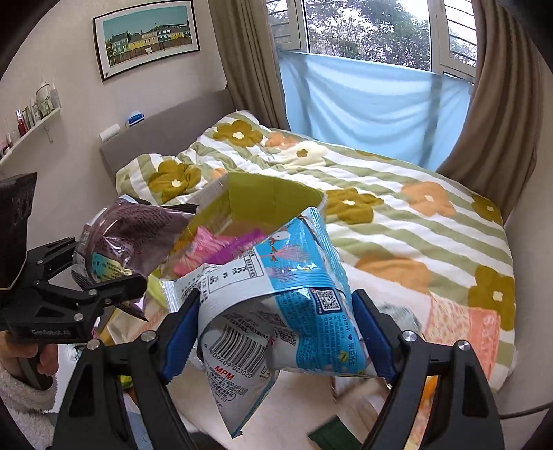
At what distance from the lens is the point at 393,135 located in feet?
3.81

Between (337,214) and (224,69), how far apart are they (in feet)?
4.65

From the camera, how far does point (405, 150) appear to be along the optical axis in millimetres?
1172

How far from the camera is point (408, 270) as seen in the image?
0.56m

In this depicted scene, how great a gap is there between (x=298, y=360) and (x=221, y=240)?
33.8 cm

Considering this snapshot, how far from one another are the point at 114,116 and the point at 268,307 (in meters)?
1.41

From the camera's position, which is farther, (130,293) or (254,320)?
(130,293)

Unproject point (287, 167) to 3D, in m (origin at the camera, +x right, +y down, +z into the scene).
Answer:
(0.054, -0.358, 1.072)

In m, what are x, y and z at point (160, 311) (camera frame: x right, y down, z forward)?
(-0.236, 0.153, 0.362)

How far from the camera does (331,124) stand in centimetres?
138.0

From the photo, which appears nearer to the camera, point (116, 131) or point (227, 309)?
point (227, 309)

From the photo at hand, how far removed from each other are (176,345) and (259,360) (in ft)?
0.15

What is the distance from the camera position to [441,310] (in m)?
0.29

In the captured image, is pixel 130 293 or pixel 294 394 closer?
pixel 130 293

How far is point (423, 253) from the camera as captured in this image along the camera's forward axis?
59.1 centimetres

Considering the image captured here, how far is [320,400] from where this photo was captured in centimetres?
23.3

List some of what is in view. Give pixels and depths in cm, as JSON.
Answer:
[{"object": "blue bag", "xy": [293, 298], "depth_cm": 8.3}, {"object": "bed", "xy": [397, 225], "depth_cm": 69.4}]

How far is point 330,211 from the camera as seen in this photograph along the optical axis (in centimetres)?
78.5
